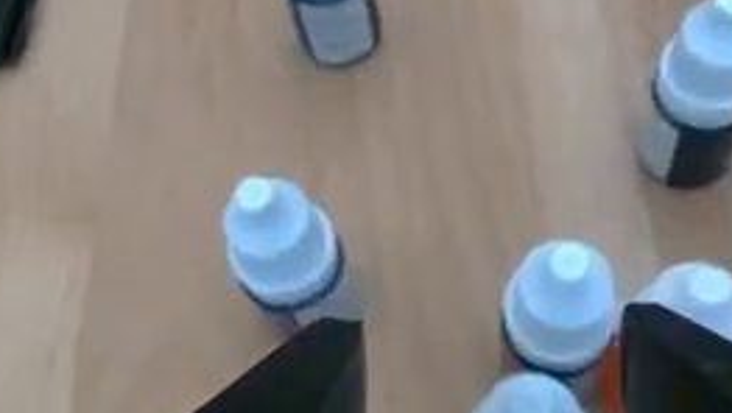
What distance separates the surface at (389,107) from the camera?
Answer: 198mm
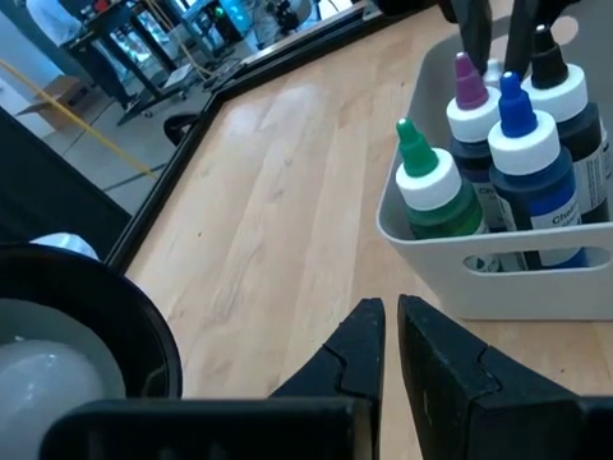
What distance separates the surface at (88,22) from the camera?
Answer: 3836mm
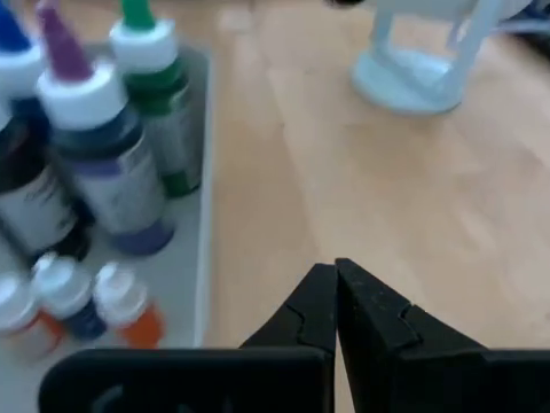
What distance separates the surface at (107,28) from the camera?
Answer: 411mm
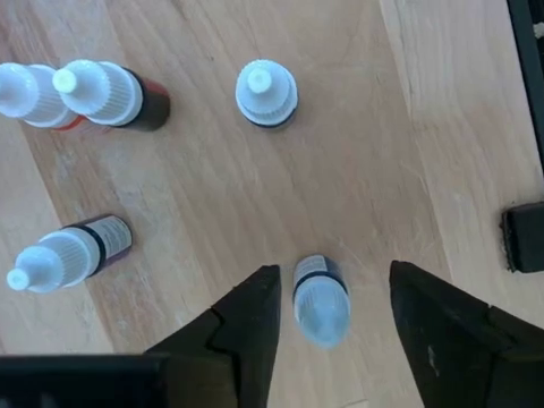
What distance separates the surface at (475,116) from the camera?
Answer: 132mm
